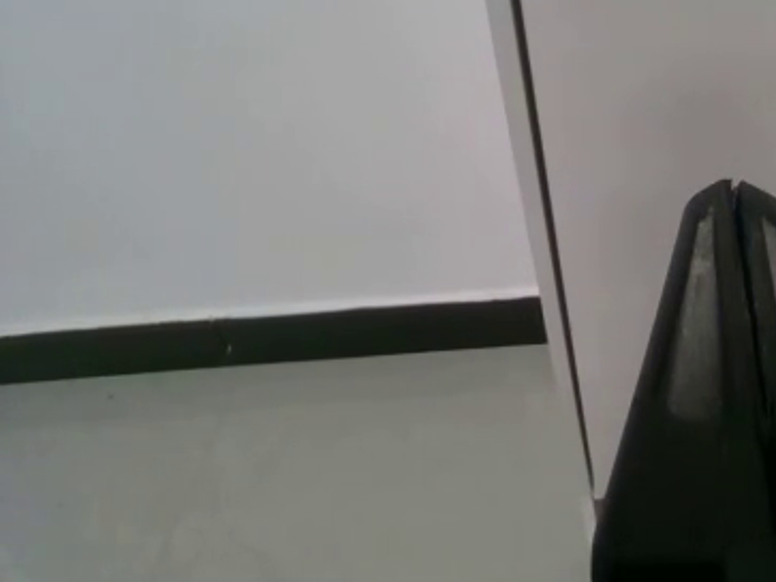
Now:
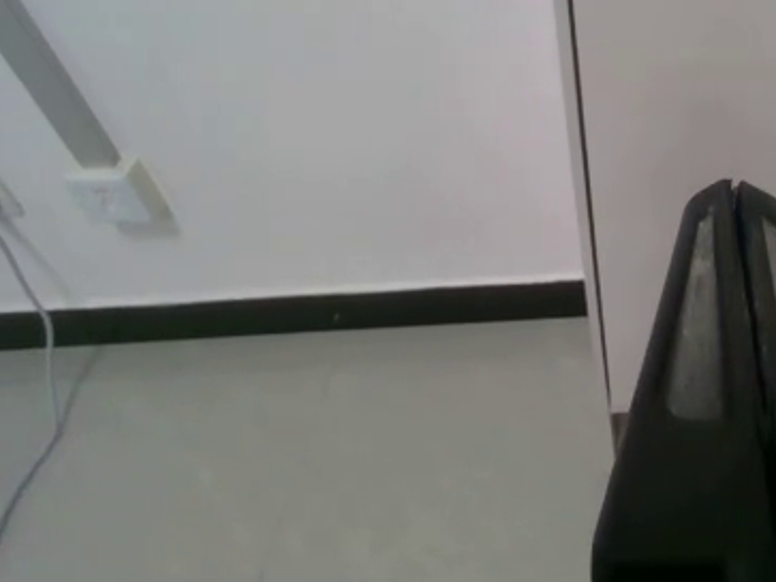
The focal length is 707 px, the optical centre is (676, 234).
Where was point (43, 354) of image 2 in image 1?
out of view
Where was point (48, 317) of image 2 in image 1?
out of view
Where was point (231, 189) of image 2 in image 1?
[50, 174]
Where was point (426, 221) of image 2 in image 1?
[337, 218]
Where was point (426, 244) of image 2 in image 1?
[341, 250]
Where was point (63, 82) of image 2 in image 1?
out of view
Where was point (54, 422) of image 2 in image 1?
out of view
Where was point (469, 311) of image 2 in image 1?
[407, 339]
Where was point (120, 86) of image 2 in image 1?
out of view
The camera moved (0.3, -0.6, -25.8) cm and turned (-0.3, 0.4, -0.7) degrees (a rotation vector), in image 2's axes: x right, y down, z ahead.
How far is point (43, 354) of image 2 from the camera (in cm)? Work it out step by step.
In image 1: out of view, so can't triangulate
Depth by eye ≈ 97.8 cm
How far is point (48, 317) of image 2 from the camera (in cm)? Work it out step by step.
In image 1: out of view, so can't triangulate
Depth by eye ≈ 94.4 cm
